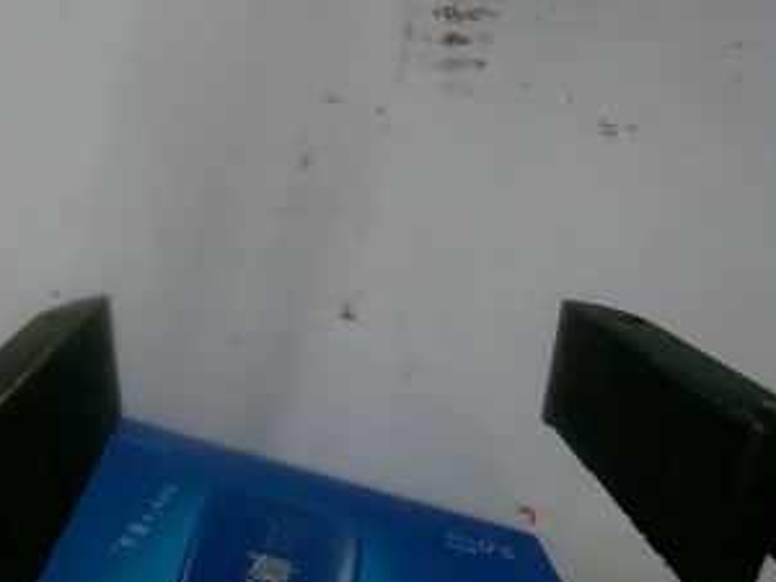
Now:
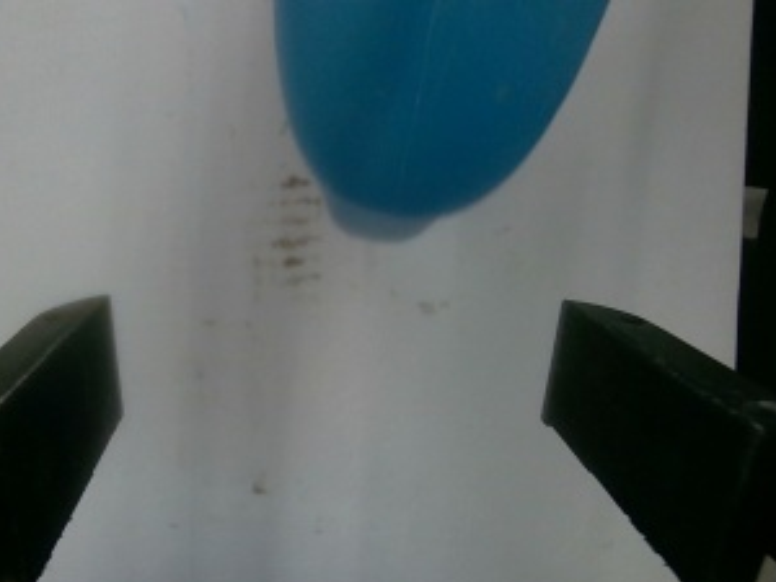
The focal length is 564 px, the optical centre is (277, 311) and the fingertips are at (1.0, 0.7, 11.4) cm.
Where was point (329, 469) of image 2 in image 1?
[439, 305]
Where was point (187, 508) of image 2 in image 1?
[259, 321]
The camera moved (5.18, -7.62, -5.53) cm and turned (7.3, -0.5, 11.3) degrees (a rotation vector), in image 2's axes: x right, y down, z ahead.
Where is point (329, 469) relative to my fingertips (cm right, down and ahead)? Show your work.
In image 1: (439, 305)
Lens distortion: small
Corrected for the turn = (439, 305) rotated by (-7.3, 0.5, -11.3) degrees = (448, 344)
Disparity in y = 344 - 469 = -125 px
Pixels from centre = 344 - 311 = 33 px
Depth = (focal length · move down - pixels from centre · move ahead) / disparity = (564 · (-7.62) - 33 · (-5.53)) / (-125) = (-4297.68 - (-182.49)) / (-125) = -4115.19 / (-125) = 32.9 cm
Right of the camera = (x - centre x) · depth / focal length = (329 - 277) · 32.9 / 564 = 3.0 cm
Down from the camera = (y - centre y) · depth / focal length = (469 - 311) · 32.9 / 564 = 9.2 cm
Offset = (right, down, depth) - fingertips = (3.0, 9.2, 32.9) - (1.0, 0.7, 11.4) = (2.0, 8.5, 21.5) cm
Between the fingers? no
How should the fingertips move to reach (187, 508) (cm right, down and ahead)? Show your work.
In image 1: (259, 321)
Lens distortion: small
Corrected for the turn = (259, 321) rotated by (-7.3, 0.5, -11.3) degrees = (273, 396)
Disparity in y = 396 - 508 = -112 px
Pixels from centre = 396 - 311 = 85 px
Depth = (focal length · move down - pixels from centre · move ahead) / disparity = (564 · (-7.62) - 85 · (-5.53)) / (-112) = (-4297.68 - (-470.05)) / (-112) = -3827.63 / (-112) = 34.2 cm
Right of the camera = (x - centre x) · depth / focal length = (187 - 277) · 34.2 / 564 = -5.5 cm
Down from the camera = (y - centre y) · depth / focal length = (508 - 311) · 34.2 / 564 = 11.9 cm
Offset = (right, down, depth) - fingertips = (-5.5, 11.9, 34.2) - (1.0, 0.7, 11.4) = (-6.5, 11.2, 22.8) cm
Between the fingers? no
